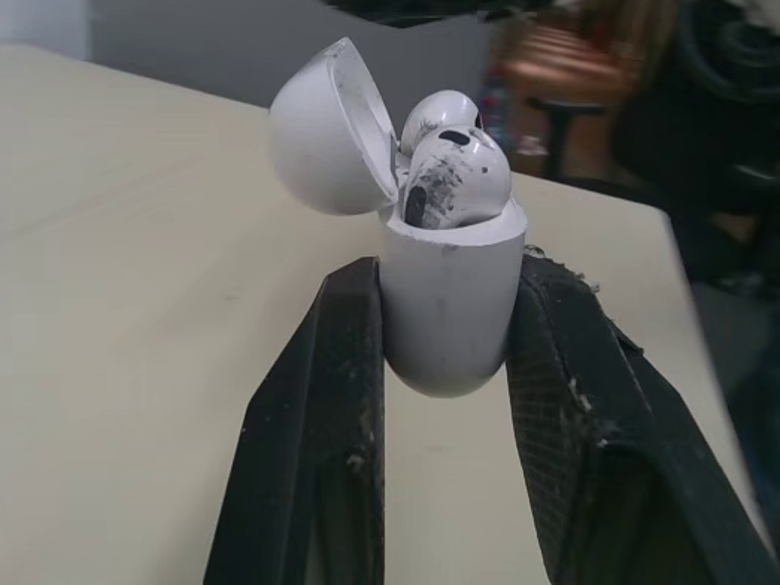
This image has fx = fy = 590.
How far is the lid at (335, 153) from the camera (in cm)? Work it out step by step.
True size ≈ 2.1 cm
Opposite edges: (302, 69), (360, 214)
Apparent size = √((360 − 302)² + (214 − 69)²) = 156 px
Distance from the camera = focal length × true size / apparent size = 590 × 2.1 / 156 = 7.9 cm
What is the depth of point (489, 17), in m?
0.22
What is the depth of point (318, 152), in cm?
7.3
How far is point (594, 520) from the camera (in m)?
0.06
